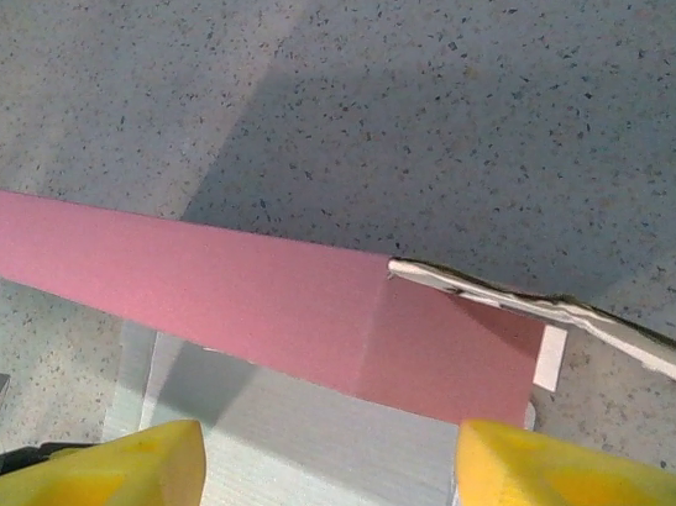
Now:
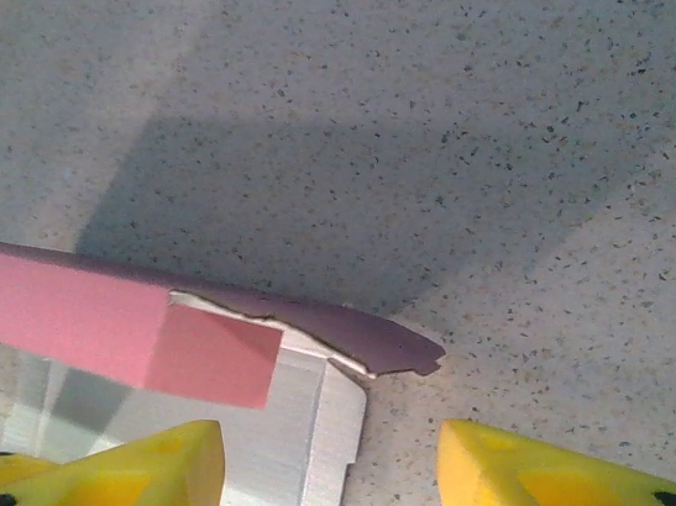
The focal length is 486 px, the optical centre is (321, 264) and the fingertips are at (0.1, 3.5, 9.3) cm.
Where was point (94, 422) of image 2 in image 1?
[205, 415]
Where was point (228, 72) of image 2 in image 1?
[381, 23]
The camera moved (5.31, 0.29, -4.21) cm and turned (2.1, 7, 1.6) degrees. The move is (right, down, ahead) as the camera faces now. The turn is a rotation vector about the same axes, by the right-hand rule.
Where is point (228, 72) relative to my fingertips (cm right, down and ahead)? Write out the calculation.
Same point in image 1: (381, 23)
Lens distortion: small
Corrected for the turn = (381, 23) rotated by (-2.1, -7, -1.6) degrees = (314, 46)
Parallax in x = 314 − 228 = 86 px
Pixels from centre = 314 − 321 = -7 px
Depth = (focal length × move right − pixels from centre × move ahead) / parallax = (486 × 5.31 − (-7) × (-4.21)) / 86 = (2580.66 − 29.47) / 86 = 2551.19 / 86 = 29.7 cm
Right of the camera = (x − centre x) × depth / focal length = (228 − 321) × 29.7 / 486 = -5.7 cm
Down from the camera = (y − centre y) × depth / focal length = (72 − 264) × 29.7 / 486 = -11.7 cm
From the fingertips = (right, down, depth) − fingertips = (-5.7, -11.7, 29.7) − (0.1, 3.5, 9.3) = (-5.8, -15.2, 20.4) cm
If I closed now, would that point be between the fingertips? no
